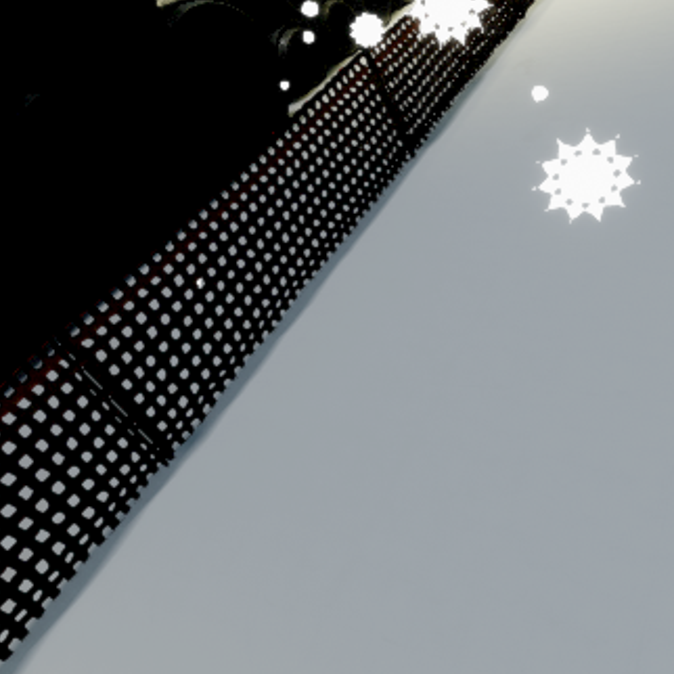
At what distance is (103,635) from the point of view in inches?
140

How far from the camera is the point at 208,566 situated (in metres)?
3.56

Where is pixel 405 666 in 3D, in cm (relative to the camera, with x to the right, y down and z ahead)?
(28, 119, 269)

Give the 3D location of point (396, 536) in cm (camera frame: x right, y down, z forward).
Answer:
(29, 85, 310)

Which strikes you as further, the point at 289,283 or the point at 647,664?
the point at 289,283

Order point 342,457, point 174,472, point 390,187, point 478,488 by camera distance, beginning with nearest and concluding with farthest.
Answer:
point 478,488 < point 342,457 < point 174,472 < point 390,187

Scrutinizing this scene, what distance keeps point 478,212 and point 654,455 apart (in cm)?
250

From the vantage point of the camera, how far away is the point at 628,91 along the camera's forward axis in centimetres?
507

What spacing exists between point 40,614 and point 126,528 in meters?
0.50

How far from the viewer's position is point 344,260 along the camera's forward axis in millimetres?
5118

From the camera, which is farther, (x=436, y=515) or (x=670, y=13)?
(x=670, y=13)

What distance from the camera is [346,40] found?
10529 mm

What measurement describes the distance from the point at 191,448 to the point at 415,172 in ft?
9.60

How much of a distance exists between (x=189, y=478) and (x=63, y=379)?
867 mm

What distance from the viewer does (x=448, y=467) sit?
10.5ft

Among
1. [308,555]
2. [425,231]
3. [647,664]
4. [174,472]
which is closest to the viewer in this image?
[647,664]

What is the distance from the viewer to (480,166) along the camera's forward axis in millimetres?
5263

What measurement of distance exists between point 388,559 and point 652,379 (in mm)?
1418

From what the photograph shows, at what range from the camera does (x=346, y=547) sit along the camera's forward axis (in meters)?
3.20

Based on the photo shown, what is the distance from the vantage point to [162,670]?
3.25 meters

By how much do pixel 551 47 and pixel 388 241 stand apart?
3.38m

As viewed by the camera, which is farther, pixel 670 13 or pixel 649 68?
pixel 670 13

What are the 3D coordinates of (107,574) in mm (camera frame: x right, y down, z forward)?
(-1099, 1148, 3856)
